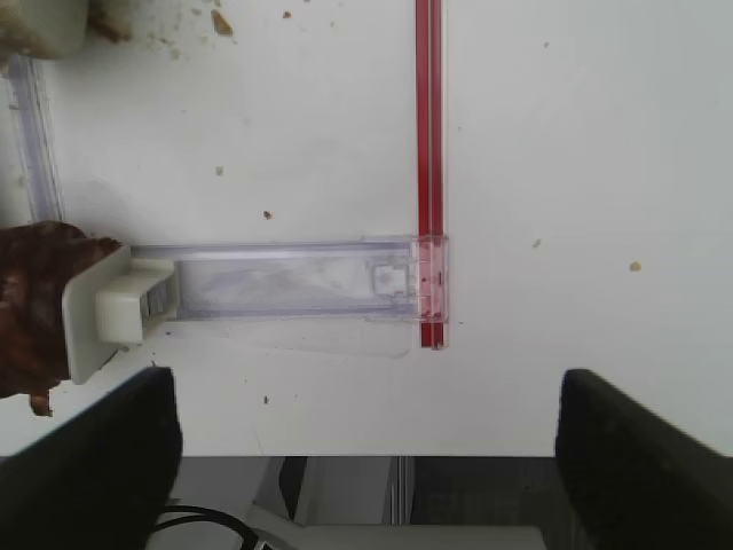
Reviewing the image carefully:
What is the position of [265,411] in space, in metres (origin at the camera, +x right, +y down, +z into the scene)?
(-0.049, 0.073, 0.265)

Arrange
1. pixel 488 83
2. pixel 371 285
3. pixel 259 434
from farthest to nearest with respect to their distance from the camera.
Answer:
1. pixel 259 434
2. pixel 371 285
3. pixel 488 83

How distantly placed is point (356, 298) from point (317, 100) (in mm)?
85

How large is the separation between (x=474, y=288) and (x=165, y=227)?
0.14 m

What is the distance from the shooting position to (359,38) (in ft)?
0.72

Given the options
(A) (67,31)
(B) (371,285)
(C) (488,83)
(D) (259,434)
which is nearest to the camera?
(A) (67,31)

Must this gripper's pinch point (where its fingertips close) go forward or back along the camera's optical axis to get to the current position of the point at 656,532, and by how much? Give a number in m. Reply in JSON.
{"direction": "back", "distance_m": 0.037}

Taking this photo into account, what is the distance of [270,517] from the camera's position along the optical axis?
1.243 ft

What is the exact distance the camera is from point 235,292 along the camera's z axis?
248 millimetres

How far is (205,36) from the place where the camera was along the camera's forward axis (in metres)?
0.22

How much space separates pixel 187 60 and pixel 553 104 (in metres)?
0.15

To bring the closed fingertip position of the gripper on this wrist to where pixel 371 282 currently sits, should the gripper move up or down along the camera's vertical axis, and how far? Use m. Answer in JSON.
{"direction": "up", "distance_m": 0.022}

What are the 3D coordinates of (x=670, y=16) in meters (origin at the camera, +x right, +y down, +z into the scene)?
(0.113, -0.090, 0.211)

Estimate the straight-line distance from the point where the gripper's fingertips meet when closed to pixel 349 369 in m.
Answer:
0.14

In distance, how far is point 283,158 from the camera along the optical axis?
23.2 cm

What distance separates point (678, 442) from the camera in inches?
3.43

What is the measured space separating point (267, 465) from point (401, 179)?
39.6 centimetres

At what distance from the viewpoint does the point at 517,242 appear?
0.24m

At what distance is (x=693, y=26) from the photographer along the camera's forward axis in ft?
0.69

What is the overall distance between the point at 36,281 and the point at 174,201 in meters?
0.07

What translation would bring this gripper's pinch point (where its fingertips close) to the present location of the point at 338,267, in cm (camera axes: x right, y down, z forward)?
(-1.3, -2.9, 12.4)

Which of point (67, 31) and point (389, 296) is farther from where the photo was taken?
point (389, 296)

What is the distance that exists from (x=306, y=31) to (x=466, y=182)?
3.43 inches

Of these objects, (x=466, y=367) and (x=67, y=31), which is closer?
(x=67, y=31)

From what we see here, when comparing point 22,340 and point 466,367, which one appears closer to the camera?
point 22,340

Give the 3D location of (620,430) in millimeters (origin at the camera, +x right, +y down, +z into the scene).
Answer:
(41, 29, 93)

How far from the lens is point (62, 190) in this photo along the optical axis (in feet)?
0.79
